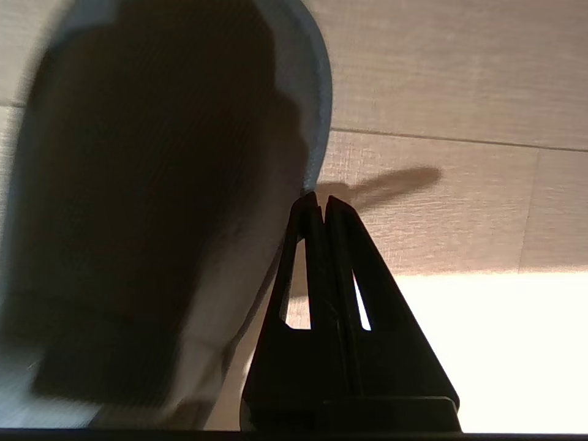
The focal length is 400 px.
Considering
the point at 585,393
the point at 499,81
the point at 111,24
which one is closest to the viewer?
the point at 111,24

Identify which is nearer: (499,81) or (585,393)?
(499,81)

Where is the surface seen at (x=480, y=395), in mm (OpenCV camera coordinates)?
(112, 106, 236)

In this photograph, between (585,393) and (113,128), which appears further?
(585,393)

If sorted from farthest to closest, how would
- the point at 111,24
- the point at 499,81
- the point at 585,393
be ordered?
the point at 585,393 > the point at 499,81 > the point at 111,24

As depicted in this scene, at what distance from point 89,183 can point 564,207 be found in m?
0.247

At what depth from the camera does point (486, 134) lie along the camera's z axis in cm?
19.8

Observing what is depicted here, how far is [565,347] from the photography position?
255 mm

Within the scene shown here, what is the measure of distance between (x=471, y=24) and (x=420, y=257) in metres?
0.112

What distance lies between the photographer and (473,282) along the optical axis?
0.216m

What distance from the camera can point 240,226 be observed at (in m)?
0.162

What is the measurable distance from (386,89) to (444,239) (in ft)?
0.269

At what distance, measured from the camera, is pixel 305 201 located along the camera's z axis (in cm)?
15.9

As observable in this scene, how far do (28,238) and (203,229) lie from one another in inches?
2.39

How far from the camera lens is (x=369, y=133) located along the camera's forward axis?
175 millimetres

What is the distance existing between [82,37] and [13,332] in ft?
0.349

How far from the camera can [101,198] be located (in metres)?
0.141

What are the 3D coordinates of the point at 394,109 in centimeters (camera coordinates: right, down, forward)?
(4.5, -5.0, 17.7)

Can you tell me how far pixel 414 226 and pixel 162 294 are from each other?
0.121 m

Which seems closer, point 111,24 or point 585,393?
point 111,24

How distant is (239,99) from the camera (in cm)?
14.8

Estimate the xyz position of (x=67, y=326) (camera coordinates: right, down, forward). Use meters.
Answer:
(-0.084, 0.039, 0.145)

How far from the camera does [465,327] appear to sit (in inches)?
8.68
